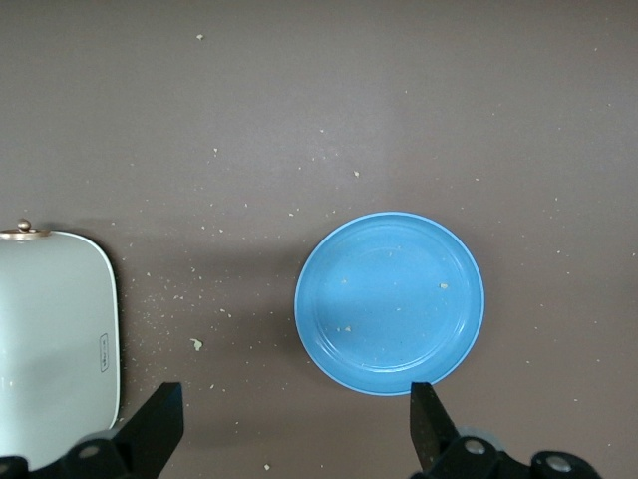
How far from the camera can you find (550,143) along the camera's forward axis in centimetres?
41.1

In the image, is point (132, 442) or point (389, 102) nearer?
point (132, 442)

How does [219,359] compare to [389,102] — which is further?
[219,359]

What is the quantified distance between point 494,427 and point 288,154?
1.293 ft

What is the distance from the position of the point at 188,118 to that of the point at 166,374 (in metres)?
0.280

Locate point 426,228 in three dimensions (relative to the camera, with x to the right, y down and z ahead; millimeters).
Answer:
(108, -16, 401)

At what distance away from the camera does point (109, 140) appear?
1.298ft

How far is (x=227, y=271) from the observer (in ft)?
1.369

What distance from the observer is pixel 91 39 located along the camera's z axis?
0.383m

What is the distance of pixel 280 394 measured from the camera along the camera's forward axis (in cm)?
43.7

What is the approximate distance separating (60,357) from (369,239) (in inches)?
11.72

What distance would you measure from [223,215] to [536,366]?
15.52 inches

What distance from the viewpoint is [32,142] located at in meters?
0.393

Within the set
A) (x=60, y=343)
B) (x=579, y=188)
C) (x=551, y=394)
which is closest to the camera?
(x=60, y=343)

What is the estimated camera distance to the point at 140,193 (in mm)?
403

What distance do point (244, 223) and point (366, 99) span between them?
0.181 meters

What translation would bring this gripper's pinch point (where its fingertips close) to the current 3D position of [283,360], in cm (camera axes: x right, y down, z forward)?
(-3.3, 6.9, 26.8)

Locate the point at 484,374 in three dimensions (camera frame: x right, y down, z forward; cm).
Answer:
(18.8, 15.1, 44.3)

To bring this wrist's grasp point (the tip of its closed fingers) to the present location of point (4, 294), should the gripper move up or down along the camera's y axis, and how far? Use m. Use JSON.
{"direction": "up", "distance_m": 0.026}

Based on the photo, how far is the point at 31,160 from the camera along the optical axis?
1.297ft

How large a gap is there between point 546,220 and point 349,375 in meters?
0.276

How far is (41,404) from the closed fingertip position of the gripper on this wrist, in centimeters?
25.2

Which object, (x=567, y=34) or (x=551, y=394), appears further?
(x=551, y=394)

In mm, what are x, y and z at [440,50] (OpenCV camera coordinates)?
(121, -199, 395)

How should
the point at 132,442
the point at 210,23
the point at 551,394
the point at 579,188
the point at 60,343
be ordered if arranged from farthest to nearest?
the point at 551,394 > the point at 579,188 > the point at 210,23 > the point at 60,343 > the point at 132,442

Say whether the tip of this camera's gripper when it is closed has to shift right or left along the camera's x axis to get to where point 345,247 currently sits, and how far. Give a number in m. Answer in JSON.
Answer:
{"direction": "right", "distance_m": 0.035}

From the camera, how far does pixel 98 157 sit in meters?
0.397
